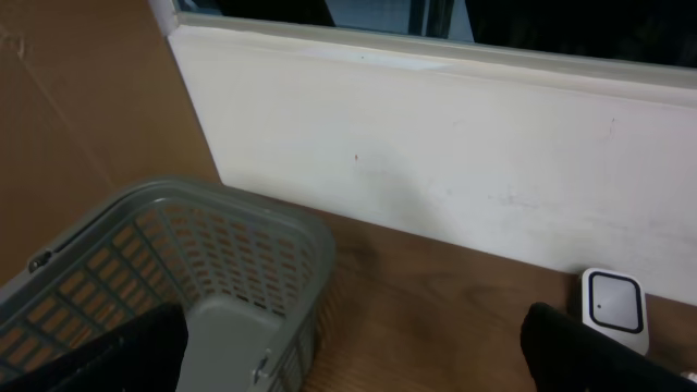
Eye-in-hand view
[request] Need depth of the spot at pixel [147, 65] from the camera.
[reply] 59.2cm.
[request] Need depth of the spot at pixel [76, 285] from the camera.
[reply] 40.1cm.
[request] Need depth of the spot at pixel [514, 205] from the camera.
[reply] 60.9cm.
